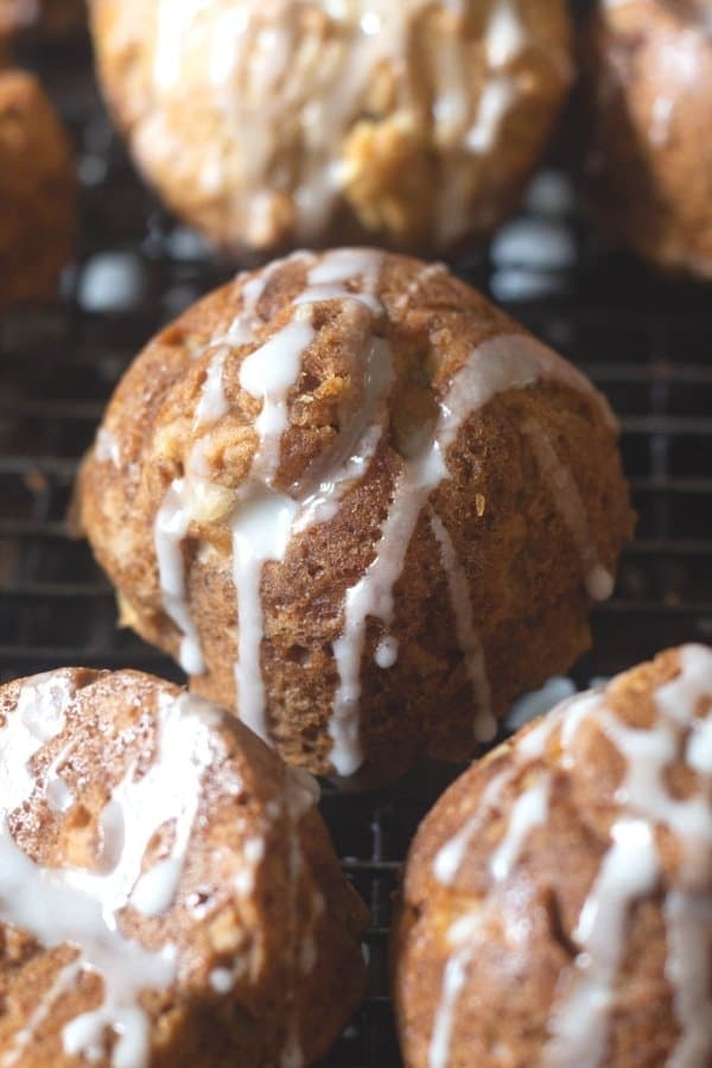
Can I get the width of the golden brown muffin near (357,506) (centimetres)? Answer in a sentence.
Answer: My estimate is 6.8 centimeters.
